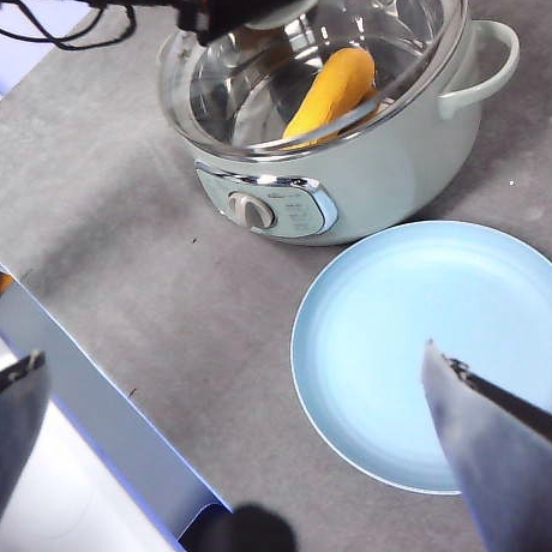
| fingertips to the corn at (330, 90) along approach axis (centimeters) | 36 |
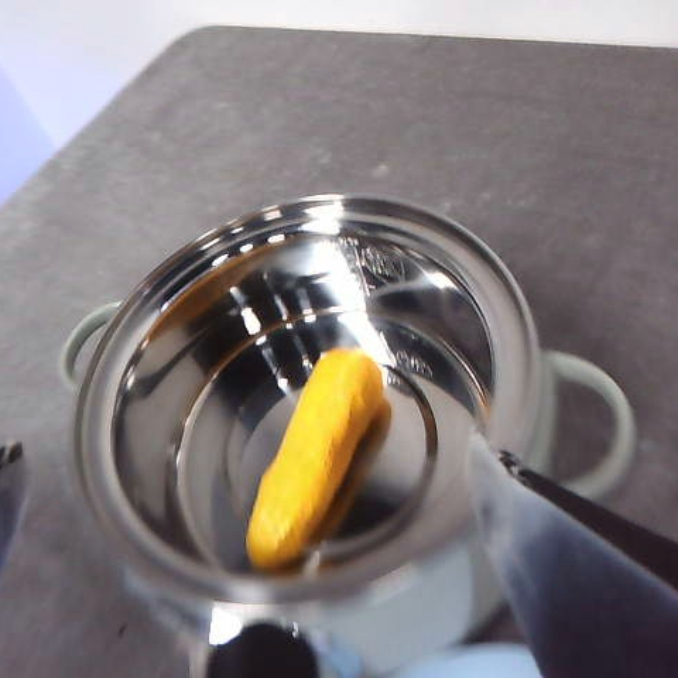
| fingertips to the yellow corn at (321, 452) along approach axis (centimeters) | 18 |
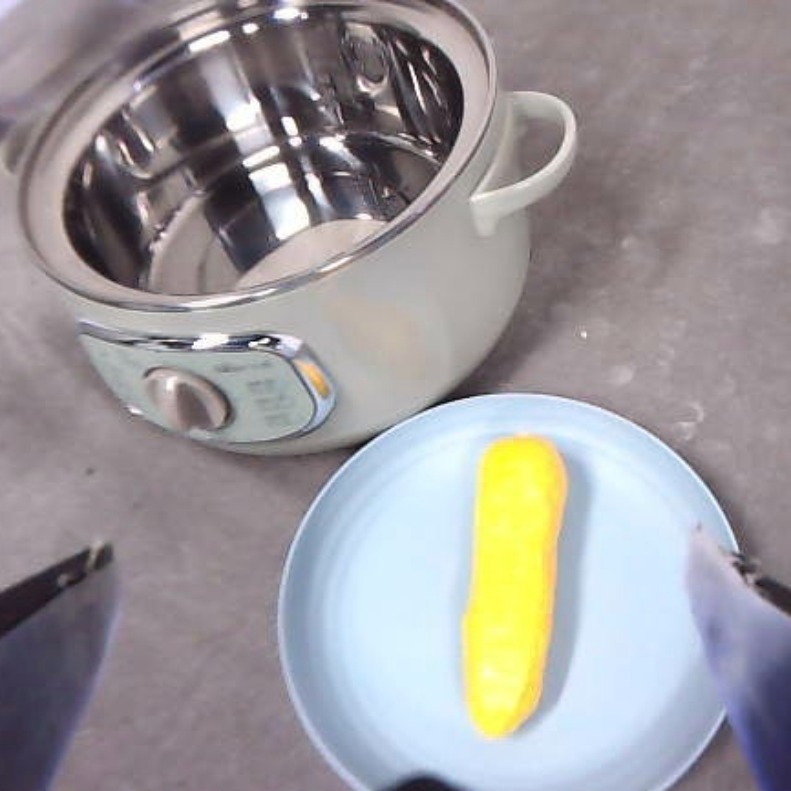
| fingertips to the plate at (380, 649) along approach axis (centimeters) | 19 |
